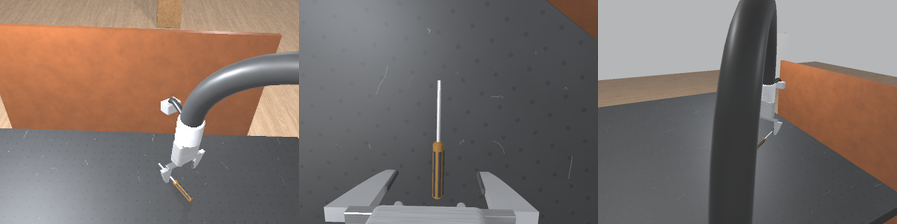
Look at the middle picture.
> Say the depth of the screwdriver seen at (438, 153).
Options: 179 millimetres | 286 millimetres
179 millimetres
> For this image, is the spot at pixel (508, 37) less than 240 millimetres away from the camera?
Options: No | Yes
Yes
> How far off is the spot at pixel (509, 165) from whoever took this picture?
Options: 191 millimetres | 312 millimetres
191 millimetres
> Let me know the depth of the spot at pixel (515, 45).
Options: 246 millimetres | 170 millimetres
170 millimetres
> In this image, which is closer: the spot at pixel (351, 2) or the spot at pixel (569, 216)?
Options: the spot at pixel (351, 2) | the spot at pixel (569, 216)
the spot at pixel (351, 2)
> Not the pixel distance, the real one: how far is the spot at pixel (509, 165) from the screwdriver seen at (438, 153)?
Options: 83 millimetres | 236 millimetres | 140 millimetres | 398 millimetres
83 millimetres
> So how far away from us is the spot at pixel (378, 143) in this picture?
Options: 194 millimetres | 136 millimetres
194 millimetres
> So is the spot at pixel (530, 133) further from the camera than 300 millimetres, would you say?
Options: No | Yes
No
